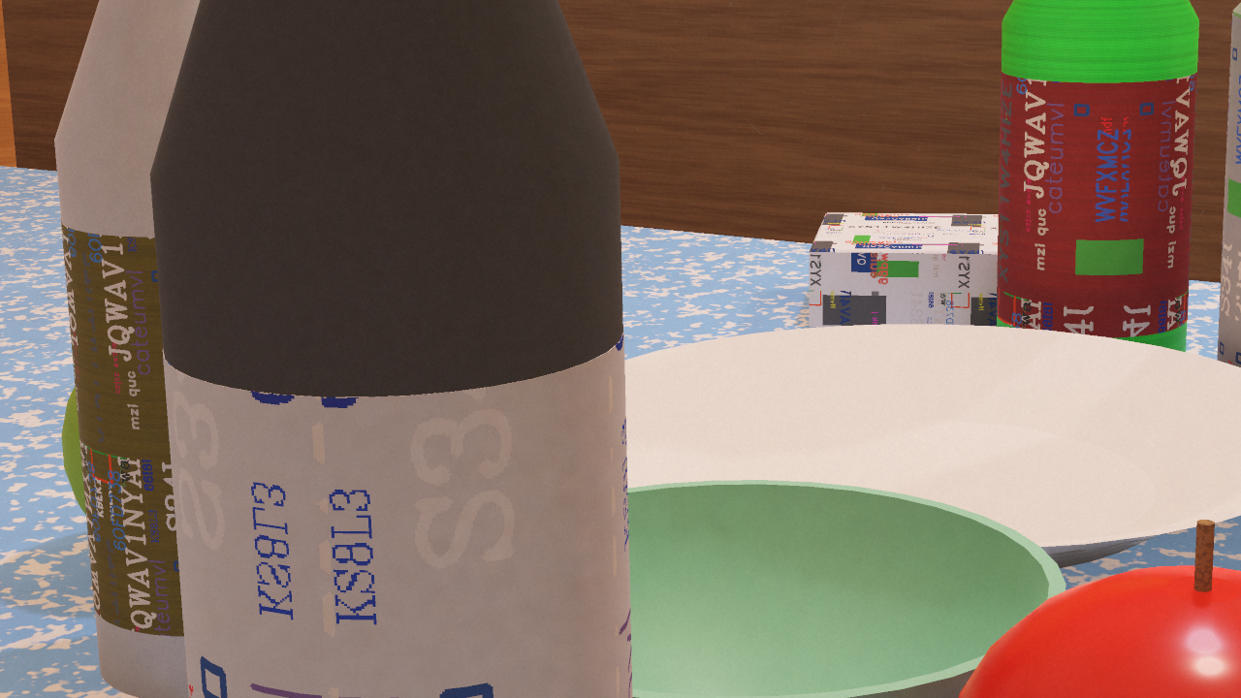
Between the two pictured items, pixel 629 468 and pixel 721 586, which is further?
pixel 629 468

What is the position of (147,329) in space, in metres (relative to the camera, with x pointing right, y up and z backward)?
(-0.095, 0.004, -0.448)

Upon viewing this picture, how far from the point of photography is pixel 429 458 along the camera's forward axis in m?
0.27

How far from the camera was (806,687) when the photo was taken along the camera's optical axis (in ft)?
1.48

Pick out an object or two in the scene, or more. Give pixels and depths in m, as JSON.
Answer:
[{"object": "box", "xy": [904, 269], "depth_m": 0.762}]

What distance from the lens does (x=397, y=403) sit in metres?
0.27

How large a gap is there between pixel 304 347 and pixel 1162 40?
0.46m

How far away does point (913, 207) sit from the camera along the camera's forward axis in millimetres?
1132

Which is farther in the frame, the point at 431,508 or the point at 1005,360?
the point at 1005,360

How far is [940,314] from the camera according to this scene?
2.505 ft

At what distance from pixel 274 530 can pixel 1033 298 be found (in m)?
0.46

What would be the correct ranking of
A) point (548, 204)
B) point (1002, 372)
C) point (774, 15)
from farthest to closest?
point (774, 15) → point (1002, 372) → point (548, 204)

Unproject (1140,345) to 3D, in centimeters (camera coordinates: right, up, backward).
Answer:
(15.2, 0.1, -65.3)

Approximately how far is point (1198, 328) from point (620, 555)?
509 millimetres

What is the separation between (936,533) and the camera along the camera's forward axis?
0.45m

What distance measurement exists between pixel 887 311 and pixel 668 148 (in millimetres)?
449

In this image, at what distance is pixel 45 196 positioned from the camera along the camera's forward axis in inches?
41.82

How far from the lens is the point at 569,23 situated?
1216 mm
